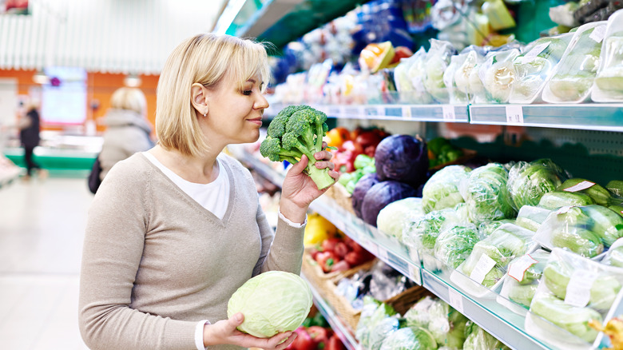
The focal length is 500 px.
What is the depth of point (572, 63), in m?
1.12
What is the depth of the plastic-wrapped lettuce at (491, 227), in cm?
145.5
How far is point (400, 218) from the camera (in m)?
1.90
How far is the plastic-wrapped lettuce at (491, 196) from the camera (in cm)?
152.7
